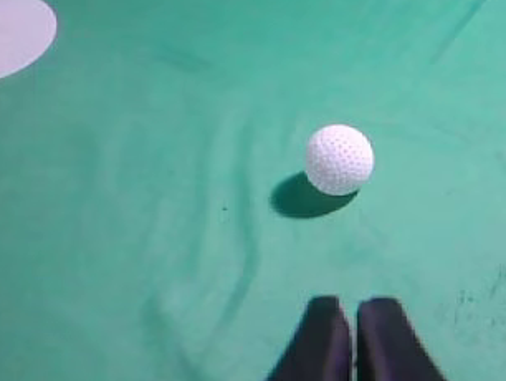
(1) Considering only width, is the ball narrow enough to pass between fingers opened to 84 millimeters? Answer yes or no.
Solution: yes
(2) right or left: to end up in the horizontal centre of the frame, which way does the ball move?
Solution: left
